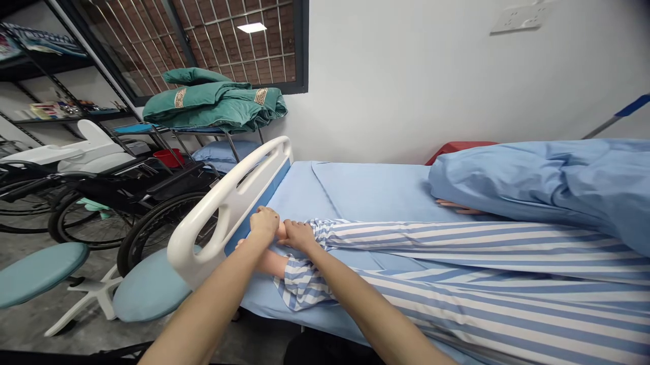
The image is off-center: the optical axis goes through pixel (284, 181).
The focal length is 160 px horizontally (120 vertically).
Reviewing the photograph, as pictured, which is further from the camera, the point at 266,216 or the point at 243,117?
the point at 243,117

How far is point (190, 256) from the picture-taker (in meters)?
0.317

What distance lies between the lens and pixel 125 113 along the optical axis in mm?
1707

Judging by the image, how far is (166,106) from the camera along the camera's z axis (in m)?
1.010

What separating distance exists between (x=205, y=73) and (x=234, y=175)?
1073 mm

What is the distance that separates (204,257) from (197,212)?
14.3 centimetres

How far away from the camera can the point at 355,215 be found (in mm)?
587

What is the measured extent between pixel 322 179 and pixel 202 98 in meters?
0.885

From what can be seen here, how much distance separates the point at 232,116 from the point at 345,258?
3.221 ft

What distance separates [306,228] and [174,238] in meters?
0.321

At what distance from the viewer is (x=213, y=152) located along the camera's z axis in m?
1.413

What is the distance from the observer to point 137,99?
1.635 meters

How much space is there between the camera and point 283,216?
1.961 ft

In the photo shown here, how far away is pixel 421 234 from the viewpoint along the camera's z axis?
426 millimetres

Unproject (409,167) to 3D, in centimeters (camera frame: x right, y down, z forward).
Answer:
(69.6, -10.4, 87.7)

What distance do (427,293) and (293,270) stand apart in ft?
0.862

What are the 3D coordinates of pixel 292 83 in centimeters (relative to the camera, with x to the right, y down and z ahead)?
(5.7, -92.4, 111.0)

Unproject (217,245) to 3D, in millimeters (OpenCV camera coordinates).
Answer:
(-176, 219, 411)

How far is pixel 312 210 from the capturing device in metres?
0.624
